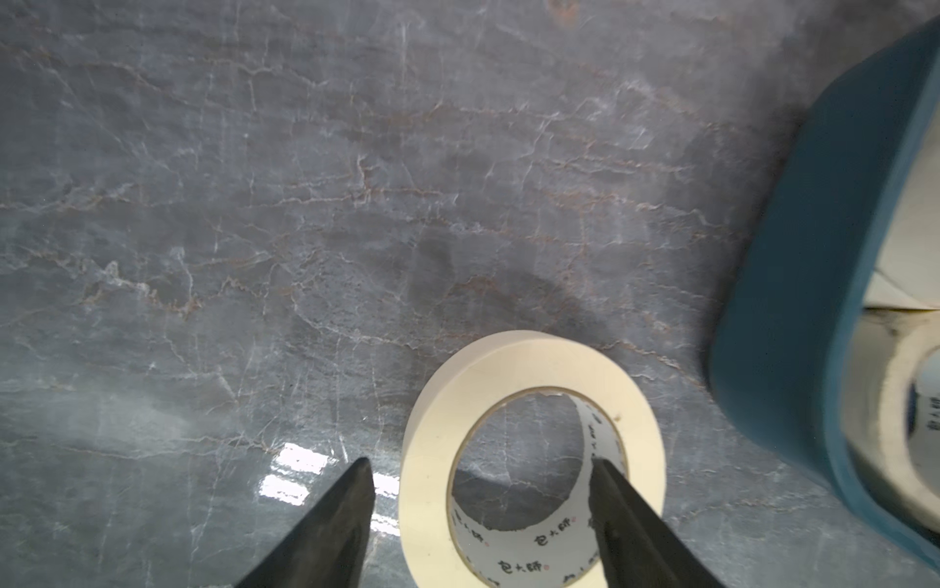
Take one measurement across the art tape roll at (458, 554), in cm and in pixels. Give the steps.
Physical span ≈ 11.5 cm
Edge pixels: (402, 459), (664, 459)
Span in the image = 664 − 402 = 262 px
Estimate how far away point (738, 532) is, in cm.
19.6
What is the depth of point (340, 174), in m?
0.159
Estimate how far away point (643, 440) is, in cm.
14.6
